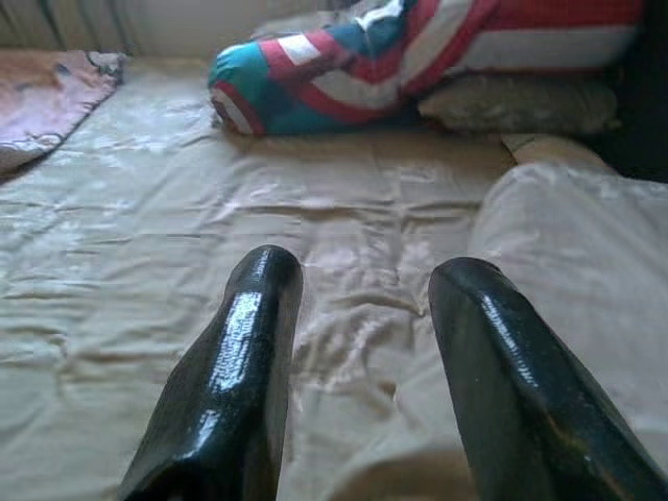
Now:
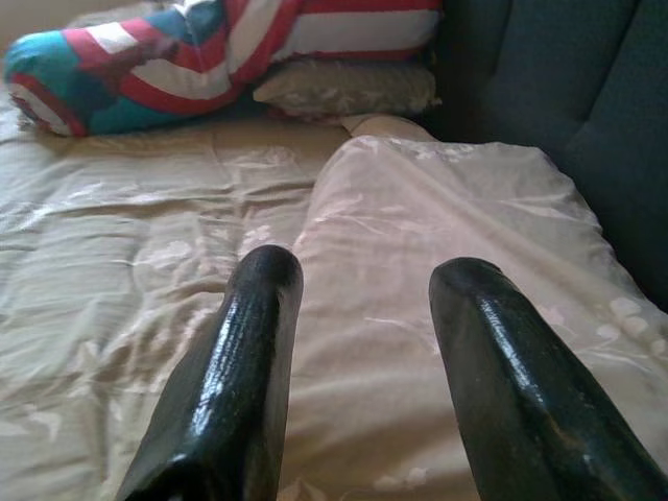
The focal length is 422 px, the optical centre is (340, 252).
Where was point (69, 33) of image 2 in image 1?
[264, 46]
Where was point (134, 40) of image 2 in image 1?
[317, 52]
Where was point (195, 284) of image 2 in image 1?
[364, 295]
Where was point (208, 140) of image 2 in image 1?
[370, 148]
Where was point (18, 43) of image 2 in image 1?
[223, 54]
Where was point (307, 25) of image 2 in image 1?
[486, 42]
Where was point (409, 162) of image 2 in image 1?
[592, 200]
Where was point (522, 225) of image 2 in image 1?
out of view
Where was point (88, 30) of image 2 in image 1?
[279, 42]
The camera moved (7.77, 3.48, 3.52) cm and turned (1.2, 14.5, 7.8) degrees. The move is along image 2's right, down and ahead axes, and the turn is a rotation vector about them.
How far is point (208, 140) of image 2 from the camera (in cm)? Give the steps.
Same point in image 1: (370, 148)
Lens distortion: small
Corrected for the turn = (370, 148) rotated by (-1.2, -14.5, -7.8) degrees = (249, 160)
Disparity in x = 249 - 208 = 41 px
Pixels from centre = 249 - 340 = -91 px
Depth = (focal length · move right - pixels from centre · move ahead) / disparity = (422 · 7.77 - (-91) · 3.52) / 41 = (3278.94 - (-320.32)) / 41 = 3599.26 / 41 = 87.8 cm
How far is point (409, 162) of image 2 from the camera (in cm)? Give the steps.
Same point in image 1: (592, 200)
Lens distortion: small
Corrected for the turn = (592, 200) rotated by (-1.2, -14.5, -7.8) degrees = (456, 191)
Disparity in x = 456 - 409 = 47 px
Pixels from centre = 456 - 340 = 116 px
Depth = (focal length · move right - pixels from centre · move ahead) / disparity = (422 · 7.77 - 116 · 3.52) / 47 = (3278.94 - 408.32) / 47 = 2870.62 / 47 = 61.1 cm
